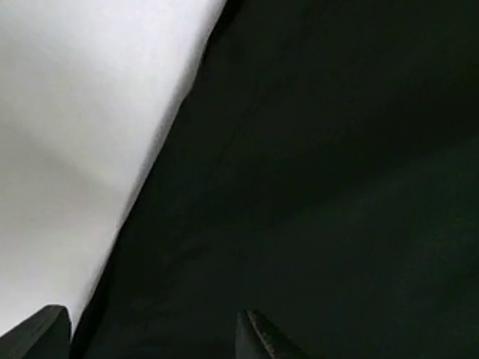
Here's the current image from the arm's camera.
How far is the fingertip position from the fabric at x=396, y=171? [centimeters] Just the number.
13.1
